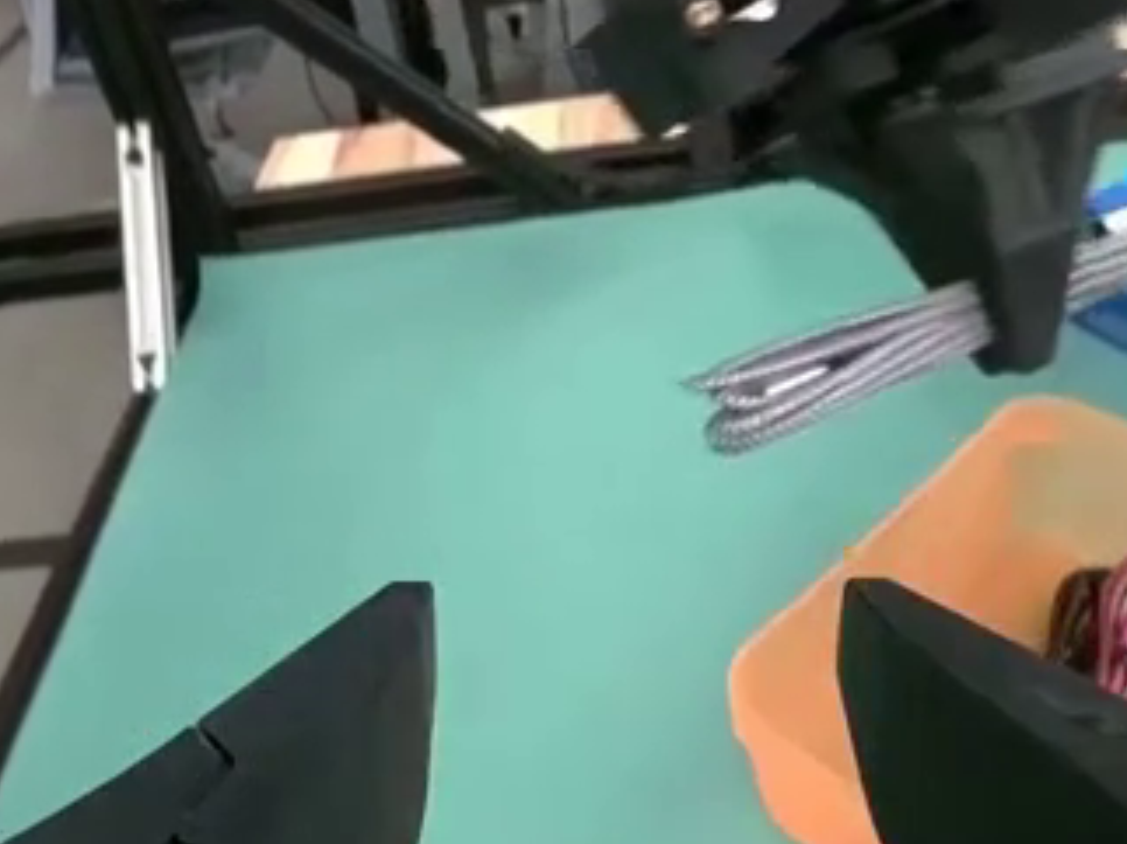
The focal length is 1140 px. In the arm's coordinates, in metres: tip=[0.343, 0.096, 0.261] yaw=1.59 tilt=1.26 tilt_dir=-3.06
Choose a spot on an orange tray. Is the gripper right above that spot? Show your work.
Orange tray: pixel (1065, 492)
Spot straight below the gripper: below the image
Error right in the image ≈ 0.147 m
Error up in the image ≈ 0.260 m
Image right, in the arm's axes = (cos(yaw), sin(yaw)) = (cos(1.59), sin(1.59)) = (-0.019, 1.000)
Image up, in the arm's axes = (-sin(yaw), cos(yaw)) = (-1.000, -0.019)
Move = error right · image right + error up · image up = 0.147 · (-0.019, 1.000) + 0.260 · (-1.000, -0.019) = (-0.263, 0.142) m
Goal = tip + move = (0.343, 0.096) + (-0.263, 0.142) = (0.080, 0.238) m
Length of the move = √((-0.263)² + 0.142²) = 0.299 m
Lined up (within 0.02 m)? 0.299 ≥ 0.02, so no
